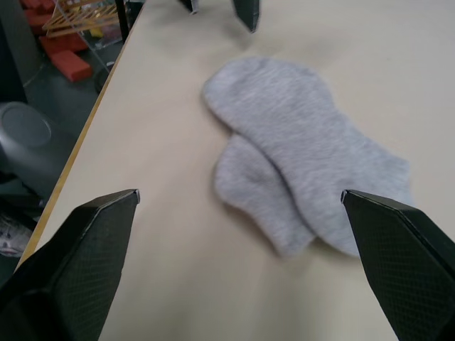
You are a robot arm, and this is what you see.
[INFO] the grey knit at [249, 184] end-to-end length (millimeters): 68
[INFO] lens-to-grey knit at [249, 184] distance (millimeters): 151
